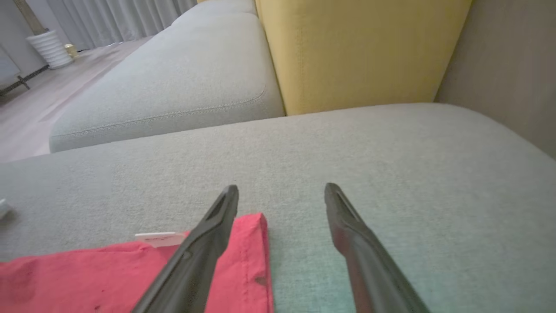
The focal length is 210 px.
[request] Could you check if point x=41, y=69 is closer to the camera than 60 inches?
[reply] No.
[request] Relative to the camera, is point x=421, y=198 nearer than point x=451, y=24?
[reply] Yes.
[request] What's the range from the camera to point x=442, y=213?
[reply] About 7 inches.
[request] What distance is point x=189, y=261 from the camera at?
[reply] About 3 inches.
